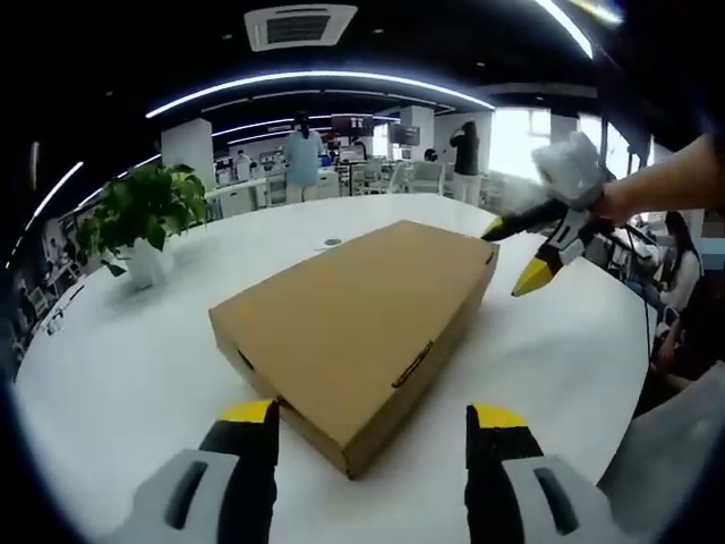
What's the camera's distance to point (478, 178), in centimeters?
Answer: Roughly 309.9 cm.
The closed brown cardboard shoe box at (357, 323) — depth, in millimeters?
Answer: Around 146 mm.
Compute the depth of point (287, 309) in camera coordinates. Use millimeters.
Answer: Its depth is about 160 mm.
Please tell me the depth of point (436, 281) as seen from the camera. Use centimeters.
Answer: About 19.6 cm.
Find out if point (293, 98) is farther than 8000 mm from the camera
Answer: no
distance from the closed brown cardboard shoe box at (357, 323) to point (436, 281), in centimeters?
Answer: Just about 8.6 cm.
